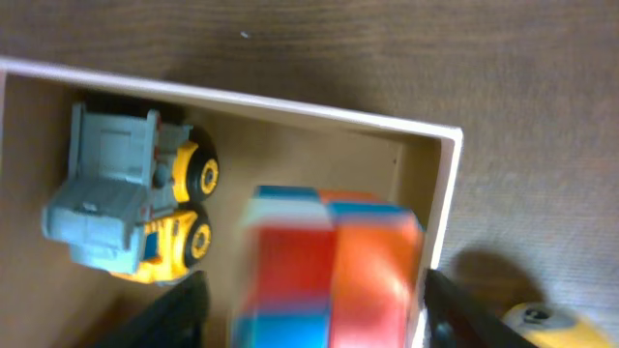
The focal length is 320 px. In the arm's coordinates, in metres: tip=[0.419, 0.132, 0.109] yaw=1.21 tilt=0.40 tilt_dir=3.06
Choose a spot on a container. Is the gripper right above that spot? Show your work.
Container: at (288, 143)
Where the gripper would land: (328, 217)
Gap right in the image: about -0.026 m
Gap up in the image: about 0.049 m
Image right, in the arm's axes = (cos(yaw), sin(yaw)) = (cos(1.21), sin(1.21)) = (0.353, 0.936)
Image up, in the arm's axes = (-sin(yaw), cos(yaw)) = (-0.936, 0.353)
Move = gap right * image right + gap up * image up = -0.026 * (0.353, 0.936) + 0.049 * (-0.936, 0.353) = (-0.055, -0.007) m
Goal = tip + move = (0.419, 0.132) + (-0.055, -0.007) = (0.364, 0.125) m
Length of the move = sqrt((-0.055)^2 + (-0.007)^2) = 0.055 m
Lined up (within 0.02 m)? 0.055 >= 0.02, so no
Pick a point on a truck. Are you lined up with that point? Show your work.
Truck: at (123, 212)
Where the gripper would land: (328, 217)
Gap right in the image: about -0.096 m
Gap up in the image: about 0.013 m
Image right, in the arm's axes = (cos(yaw), sin(yaw)) = (cos(1.21), sin(1.21)) = (0.353, 0.936)
Image up, in the arm's axes = (-sin(yaw), cos(yaw)) = (-0.936, 0.353)
Move = gap right * image right + gap up * image up = -0.096 * (0.353, 0.936) + 0.013 * (-0.936, 0.353) = (-0.046, -0.085) m
Goal = tip + move = (0.419, 0.132) + (-0.046, -0.085) = (0.373, 0.047) m
Length of the move = sqrt((-0.046)^2 + (-0.085)^2) = 0.097 m
Lined up (within 0.02 m)? 0.097 >= 0.02, so no
